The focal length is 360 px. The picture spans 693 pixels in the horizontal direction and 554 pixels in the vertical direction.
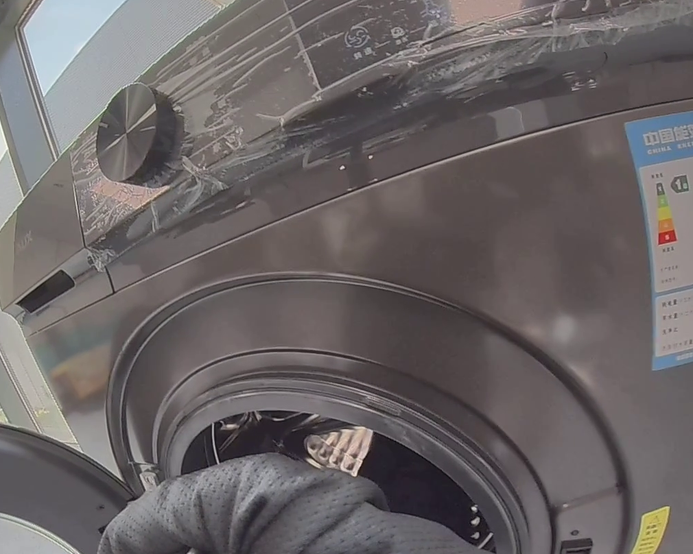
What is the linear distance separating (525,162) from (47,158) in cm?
149.8

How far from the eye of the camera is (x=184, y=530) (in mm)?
63

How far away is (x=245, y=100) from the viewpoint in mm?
165

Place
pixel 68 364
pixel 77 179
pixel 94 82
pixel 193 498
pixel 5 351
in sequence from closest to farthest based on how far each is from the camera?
pixel 193 498
pixel 77 179
pixel 68 364
pixel 94 82
pixel 5 351

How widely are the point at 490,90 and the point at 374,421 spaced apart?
0.175m

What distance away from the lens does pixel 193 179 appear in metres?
0.179

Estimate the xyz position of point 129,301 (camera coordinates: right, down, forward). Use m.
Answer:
(-0.154, 0.014, 0.224)

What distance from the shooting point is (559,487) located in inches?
7.21

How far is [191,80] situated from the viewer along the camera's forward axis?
0.573 feet

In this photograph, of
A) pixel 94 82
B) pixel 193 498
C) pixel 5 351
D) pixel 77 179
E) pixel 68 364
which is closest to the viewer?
pixel 193 498

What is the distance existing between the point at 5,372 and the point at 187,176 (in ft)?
8.615

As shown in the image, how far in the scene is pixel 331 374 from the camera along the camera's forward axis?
208 mm

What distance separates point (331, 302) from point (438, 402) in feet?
0.268

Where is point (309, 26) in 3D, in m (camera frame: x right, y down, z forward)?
(-0.011, -0.118, 0.153)

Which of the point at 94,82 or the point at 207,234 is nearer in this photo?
the point at 207,234

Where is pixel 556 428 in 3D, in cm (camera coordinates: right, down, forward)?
(11.6, 7.4, 17.5)

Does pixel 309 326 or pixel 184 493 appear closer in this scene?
pixel 184 493

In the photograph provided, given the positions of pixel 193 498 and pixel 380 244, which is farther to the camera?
pixel 380 244

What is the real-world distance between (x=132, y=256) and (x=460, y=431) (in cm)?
23.3

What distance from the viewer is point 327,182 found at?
0.556ft

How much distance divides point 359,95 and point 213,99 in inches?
3.04

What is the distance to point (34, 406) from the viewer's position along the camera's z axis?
160.6cm

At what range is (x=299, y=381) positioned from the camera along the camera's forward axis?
20.8 centimetres
